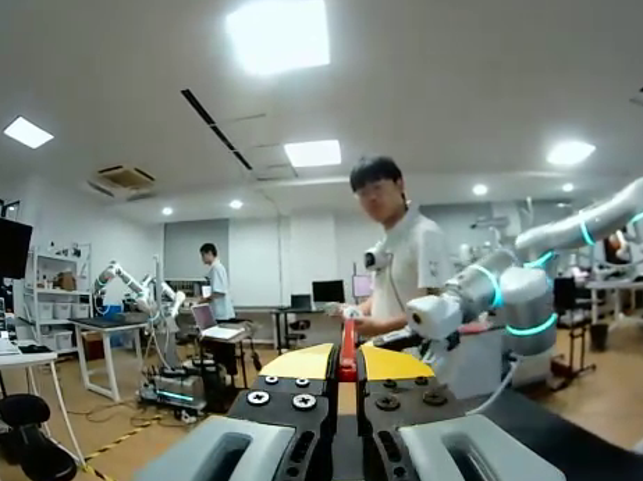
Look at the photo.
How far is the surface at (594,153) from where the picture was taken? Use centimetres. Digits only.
301.3

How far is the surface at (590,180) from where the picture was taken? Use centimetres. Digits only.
393.9

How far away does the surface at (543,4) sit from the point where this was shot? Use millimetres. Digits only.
975

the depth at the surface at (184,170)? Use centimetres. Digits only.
337.6

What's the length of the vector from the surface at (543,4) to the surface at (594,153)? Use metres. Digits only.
3.603

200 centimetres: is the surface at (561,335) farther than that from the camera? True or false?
True

